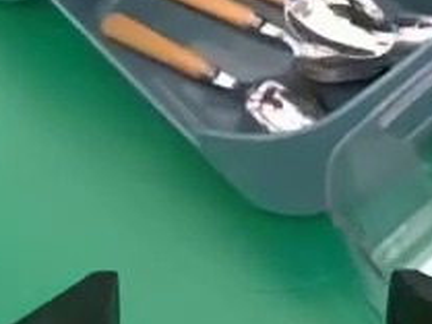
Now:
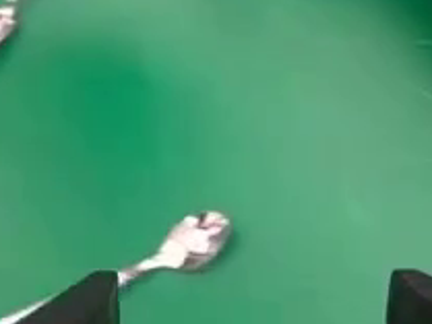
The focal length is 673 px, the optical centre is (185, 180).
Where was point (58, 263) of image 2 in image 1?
out of view
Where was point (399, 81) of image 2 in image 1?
[121, 186]
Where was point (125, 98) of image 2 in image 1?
out of view
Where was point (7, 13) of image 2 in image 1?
out of view
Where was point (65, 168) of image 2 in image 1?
out of view
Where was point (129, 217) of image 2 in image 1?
out of view
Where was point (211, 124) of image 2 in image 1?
out of view
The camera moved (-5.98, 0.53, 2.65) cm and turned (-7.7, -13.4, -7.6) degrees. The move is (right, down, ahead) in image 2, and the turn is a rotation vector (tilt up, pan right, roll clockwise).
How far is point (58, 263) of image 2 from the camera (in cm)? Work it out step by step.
Match in image 1: out of view, so can't triangulate
Depth by eye: about 41.6 cm
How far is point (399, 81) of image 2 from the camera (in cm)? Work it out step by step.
Match in image 1: (121, 186)
Lens distortion: small
With the camera's turn undone = (121, 186) rotated by (7.7, 13.4, 7.6) degrees = (285, 97)
Disparity in x = 285 - 399 = -114 px
Pixels from centre = 285 - 185 = 100 px
Depth = (focal length * move right - pixels from centre * move ahead) / disparity = (673 * (-5.98) - 100 * 2.65) / (-114) = (-4024.54 - 265) / (-114) = -4289.54 / (-114) = 37.6 cm
